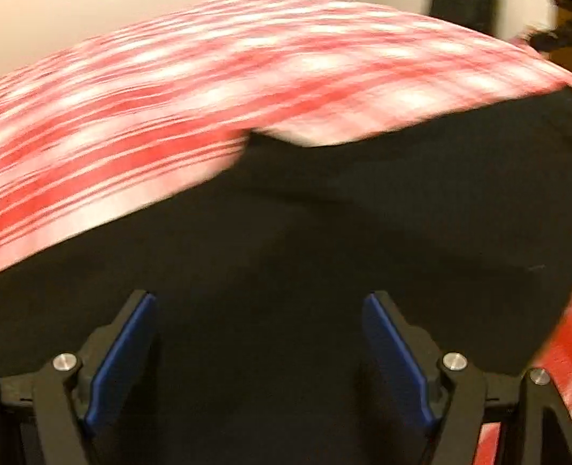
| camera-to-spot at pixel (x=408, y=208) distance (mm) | 190 |
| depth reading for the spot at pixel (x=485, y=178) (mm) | 212 |
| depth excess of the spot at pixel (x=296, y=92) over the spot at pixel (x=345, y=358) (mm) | 226 |
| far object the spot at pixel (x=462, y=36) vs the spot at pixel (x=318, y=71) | spot at pixel (x=462, y=36) |
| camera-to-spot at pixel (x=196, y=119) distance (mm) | 324 |
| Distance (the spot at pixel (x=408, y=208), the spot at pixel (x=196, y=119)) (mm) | 241 |
